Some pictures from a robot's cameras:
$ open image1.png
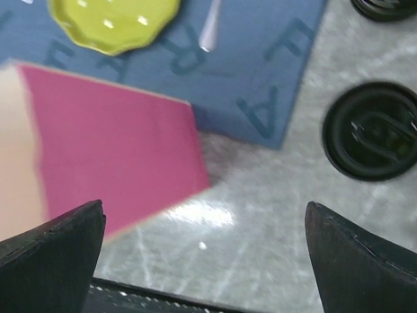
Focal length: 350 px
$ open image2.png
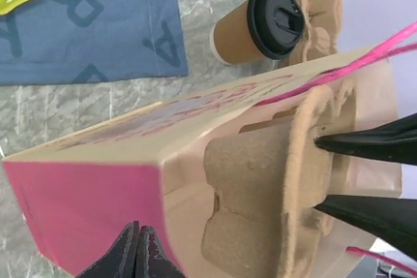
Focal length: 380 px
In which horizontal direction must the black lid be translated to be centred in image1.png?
Left.

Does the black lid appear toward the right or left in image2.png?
Right.

